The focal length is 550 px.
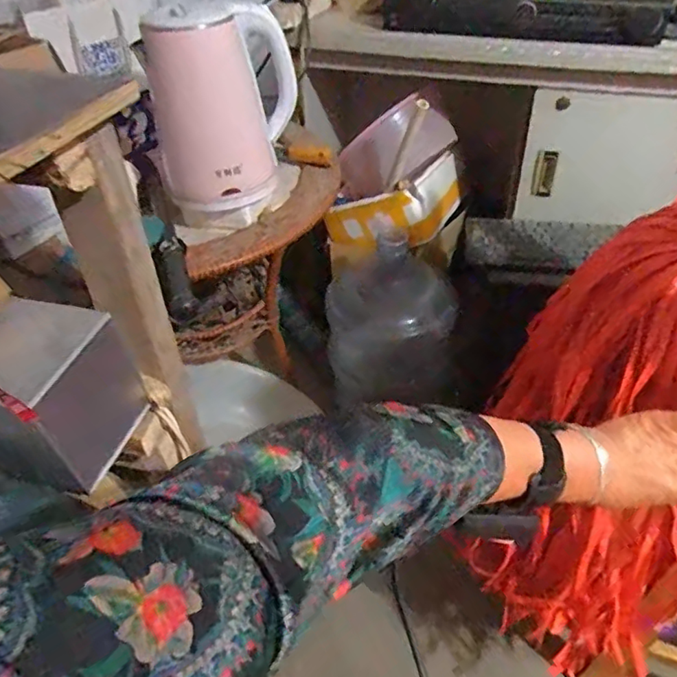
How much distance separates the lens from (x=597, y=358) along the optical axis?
48.9 cm

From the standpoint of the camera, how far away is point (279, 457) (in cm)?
28.2

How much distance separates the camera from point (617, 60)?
0.826 m

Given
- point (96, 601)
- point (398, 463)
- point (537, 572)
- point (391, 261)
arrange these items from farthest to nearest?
point (391, 261), point (537, 572), point (398, 463), point (96, 601)

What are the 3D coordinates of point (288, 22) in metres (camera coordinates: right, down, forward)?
(-0.090, -0.581, 0.968)

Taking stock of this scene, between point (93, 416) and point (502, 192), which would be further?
point (502, 192)

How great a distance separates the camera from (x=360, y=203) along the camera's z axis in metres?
1.104

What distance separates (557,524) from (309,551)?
420 mm

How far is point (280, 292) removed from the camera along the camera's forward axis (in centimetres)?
111.5

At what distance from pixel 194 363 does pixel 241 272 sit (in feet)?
0.903

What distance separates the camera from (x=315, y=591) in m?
0.294

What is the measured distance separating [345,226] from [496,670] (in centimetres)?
78.7

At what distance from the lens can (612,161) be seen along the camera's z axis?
938mm

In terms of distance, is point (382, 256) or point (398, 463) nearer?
point (398, 463)

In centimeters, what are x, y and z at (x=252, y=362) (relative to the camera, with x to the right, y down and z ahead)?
(-17.3, 4.5, 114.1)

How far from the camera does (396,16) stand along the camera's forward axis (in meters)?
0.939

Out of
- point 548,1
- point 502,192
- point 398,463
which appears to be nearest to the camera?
point 398,463

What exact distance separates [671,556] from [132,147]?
3.623ft

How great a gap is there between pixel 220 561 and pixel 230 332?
0.881 meters

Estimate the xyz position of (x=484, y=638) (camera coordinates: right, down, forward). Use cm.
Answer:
(22.6, 45.5, 86.9)

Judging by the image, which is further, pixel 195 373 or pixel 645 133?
pixel 195 373

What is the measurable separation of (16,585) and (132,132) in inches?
41.75

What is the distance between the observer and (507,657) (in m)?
0.850
